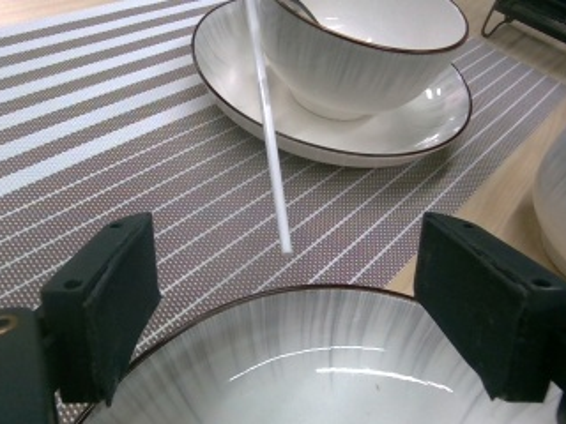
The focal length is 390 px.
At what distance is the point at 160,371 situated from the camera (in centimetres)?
10.8

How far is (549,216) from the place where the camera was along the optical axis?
0.655 feet

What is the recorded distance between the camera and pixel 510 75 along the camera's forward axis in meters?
0.361

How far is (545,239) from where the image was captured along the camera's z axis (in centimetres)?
22.0

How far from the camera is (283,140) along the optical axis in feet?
0.641

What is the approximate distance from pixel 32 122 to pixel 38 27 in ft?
0.356

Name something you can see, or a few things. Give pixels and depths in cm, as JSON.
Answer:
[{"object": "thin white chopstick", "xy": [269, 133], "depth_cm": 18.1}]

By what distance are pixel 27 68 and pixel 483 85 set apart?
0.350 metres

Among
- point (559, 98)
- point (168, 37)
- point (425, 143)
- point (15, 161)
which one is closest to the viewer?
point (15, 161)

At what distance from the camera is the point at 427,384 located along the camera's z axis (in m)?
0.137

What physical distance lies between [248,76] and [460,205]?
0.518ft

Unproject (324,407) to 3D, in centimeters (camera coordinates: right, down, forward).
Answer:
(1.4, 6.9, 13.6)

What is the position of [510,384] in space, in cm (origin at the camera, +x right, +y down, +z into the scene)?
(4.1, 3.1, 7.3)

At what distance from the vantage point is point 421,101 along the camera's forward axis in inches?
10.73

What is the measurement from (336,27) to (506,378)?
243 millimetres

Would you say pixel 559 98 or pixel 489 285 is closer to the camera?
pixel 489 285

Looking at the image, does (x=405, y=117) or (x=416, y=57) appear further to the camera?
(x=405, y=117)

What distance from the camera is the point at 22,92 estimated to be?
0.712ft
